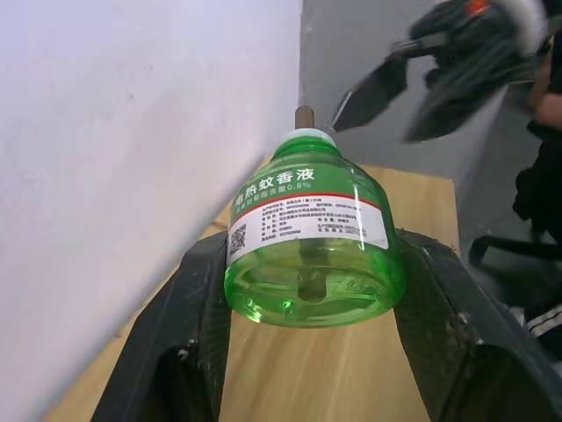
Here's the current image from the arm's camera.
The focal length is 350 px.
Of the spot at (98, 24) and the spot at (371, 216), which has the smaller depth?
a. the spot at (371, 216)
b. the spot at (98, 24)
a. the spot at (371, 216)
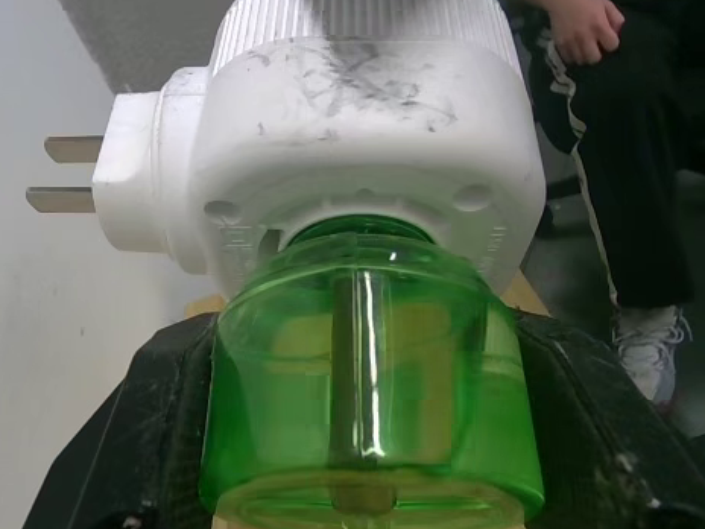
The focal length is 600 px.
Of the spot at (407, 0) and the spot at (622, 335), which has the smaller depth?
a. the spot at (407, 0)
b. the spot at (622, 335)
a. the spot at (407, 0)
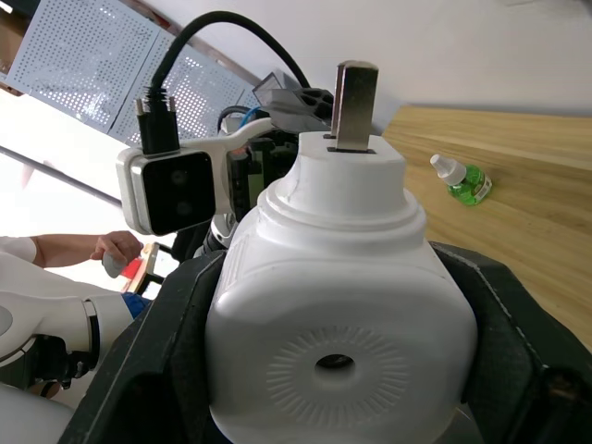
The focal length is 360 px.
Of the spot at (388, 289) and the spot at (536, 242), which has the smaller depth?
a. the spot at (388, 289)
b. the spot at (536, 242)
a. the spot at (388, 289)
